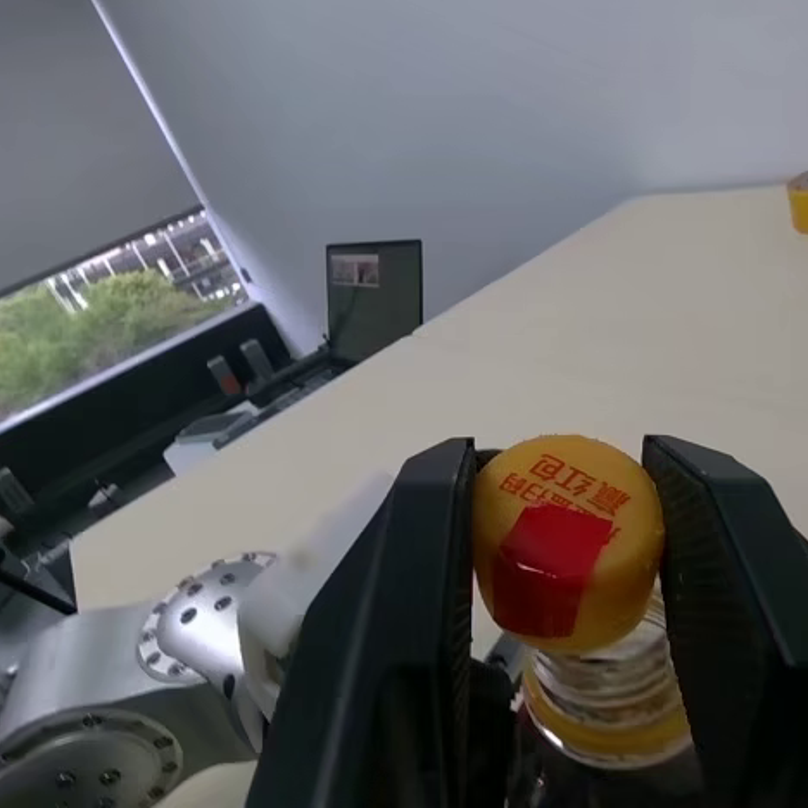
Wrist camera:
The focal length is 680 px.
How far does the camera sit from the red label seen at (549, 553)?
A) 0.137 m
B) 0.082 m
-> B)
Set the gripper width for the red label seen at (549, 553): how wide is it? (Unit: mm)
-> 11 mm
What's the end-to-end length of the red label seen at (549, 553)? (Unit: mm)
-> 17 mm
